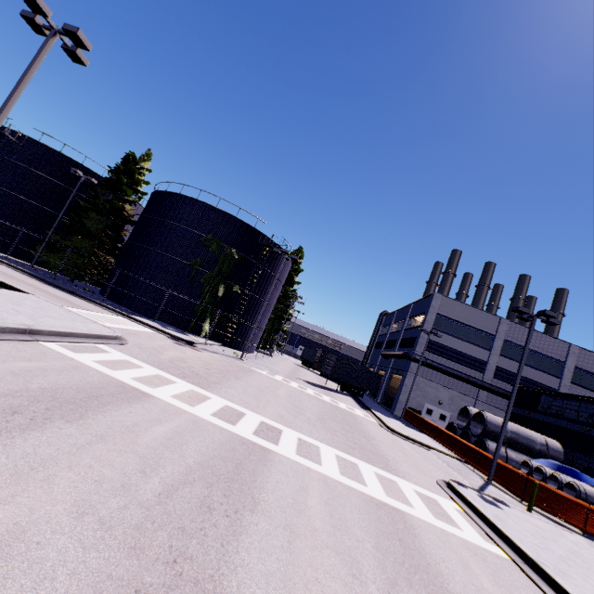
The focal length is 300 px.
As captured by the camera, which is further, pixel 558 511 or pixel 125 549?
pixel 558 511

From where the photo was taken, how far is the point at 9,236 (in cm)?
3064

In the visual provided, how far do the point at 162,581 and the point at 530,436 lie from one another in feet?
87.9

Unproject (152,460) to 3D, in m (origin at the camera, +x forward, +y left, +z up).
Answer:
(5.39, 2.62, -2.98)

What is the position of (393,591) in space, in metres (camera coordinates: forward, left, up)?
(4.60, -1.50, -4.57)

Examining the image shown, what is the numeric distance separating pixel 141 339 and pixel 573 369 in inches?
1719

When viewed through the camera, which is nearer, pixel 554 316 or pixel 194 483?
pixel 194 483

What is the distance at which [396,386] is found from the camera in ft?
123

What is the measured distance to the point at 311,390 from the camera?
2527cm

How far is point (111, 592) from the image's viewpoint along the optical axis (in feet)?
9.54

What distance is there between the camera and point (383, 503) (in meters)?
7.82

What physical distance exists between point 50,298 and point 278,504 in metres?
18.5

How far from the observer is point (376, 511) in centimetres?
714

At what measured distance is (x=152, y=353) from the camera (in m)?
14.1

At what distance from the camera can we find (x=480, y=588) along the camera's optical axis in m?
5.69

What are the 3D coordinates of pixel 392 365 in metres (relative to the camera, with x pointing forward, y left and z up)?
(41.84, -13.40, -9.61)

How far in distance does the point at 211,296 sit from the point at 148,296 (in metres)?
5.66

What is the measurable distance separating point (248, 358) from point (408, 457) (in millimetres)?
16866

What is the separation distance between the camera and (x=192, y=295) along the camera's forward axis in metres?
28.1

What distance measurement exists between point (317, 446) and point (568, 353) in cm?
3831

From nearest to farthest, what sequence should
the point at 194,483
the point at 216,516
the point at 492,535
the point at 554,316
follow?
the point at 216,516 < the point at 194,483 < the point at 492,535 < the point at 554,316

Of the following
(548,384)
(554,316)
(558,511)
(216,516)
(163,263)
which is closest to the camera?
(216,516)
